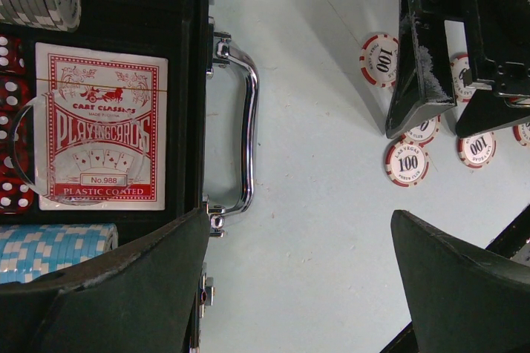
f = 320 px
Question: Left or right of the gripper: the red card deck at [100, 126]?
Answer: Left.

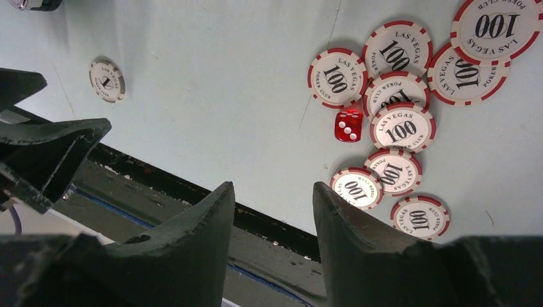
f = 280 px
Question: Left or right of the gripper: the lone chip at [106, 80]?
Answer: Left.

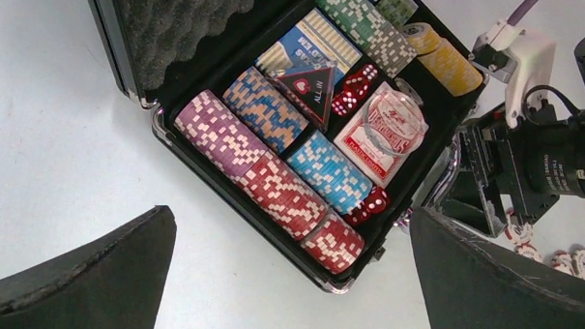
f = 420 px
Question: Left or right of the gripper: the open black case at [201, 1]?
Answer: Left.

